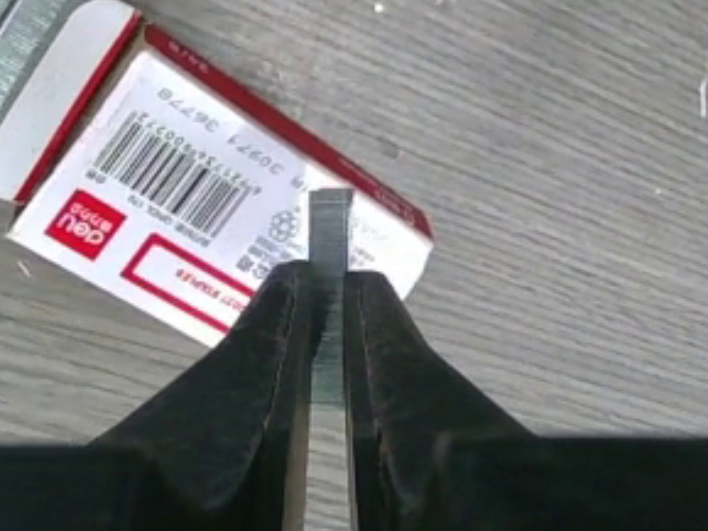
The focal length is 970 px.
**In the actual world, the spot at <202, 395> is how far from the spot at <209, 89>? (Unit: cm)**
Roughly 7.6 centimetres.

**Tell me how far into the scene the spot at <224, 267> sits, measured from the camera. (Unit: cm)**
Roughly 17.2 centimetres.

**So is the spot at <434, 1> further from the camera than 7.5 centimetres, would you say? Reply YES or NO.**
YES.

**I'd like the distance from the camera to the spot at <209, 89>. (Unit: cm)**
Roughly 15.8 centimetres.

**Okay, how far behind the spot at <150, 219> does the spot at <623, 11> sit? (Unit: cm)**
Roughly 2.5 centimetres.

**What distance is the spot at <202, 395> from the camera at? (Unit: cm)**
Roughly 9.6 centimetres.

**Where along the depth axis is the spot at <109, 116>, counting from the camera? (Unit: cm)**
Roughly 15.4 centimetres.

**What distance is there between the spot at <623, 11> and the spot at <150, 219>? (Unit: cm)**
Roughly 10.2 centimetres.

